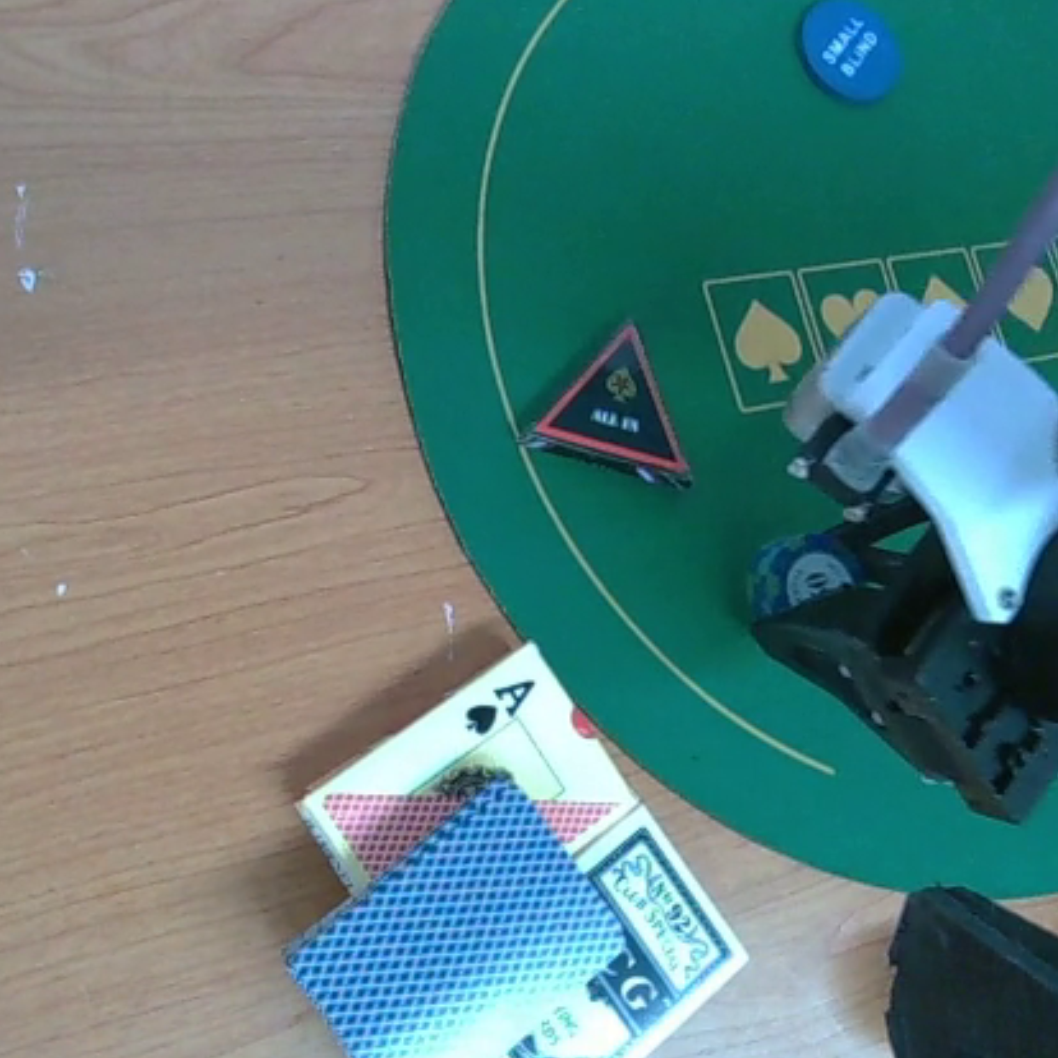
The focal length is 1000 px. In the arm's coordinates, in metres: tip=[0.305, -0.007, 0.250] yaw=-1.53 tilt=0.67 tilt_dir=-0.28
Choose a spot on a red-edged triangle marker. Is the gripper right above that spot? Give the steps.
Red-edged triangle marker: at (606, 420)
Going straight down, the gripper lands at: (253, 839)
Offset right in the image ~ 0.122 m
Offset up in the image ~ 0.147 m
Image right, in the arm's axes = (cos(yaw), sin(yaw)) = (cos(-1.53), sin(-1.53)) = (0.041, -0.999)
Image up, in the arm's axes = (-sin(yaw), cos(yaw)) = (0.999, 0.041)
Move = offset right * image right + offset up * image up = 0.122 * (0.041, -0.999) + 0.147 * (0.999, 0.041) = (0.152, -0.116) m
Goal = tip + move = (0.305, -0.007) + (0.152, -0.116) = (0.457, -0.123) m
Length of the move = sqrt(0.152**2 + (-0.116)**2) = 0.191 m
Lined up (within 0.02 m)? 0.191 >= 0.02, so no
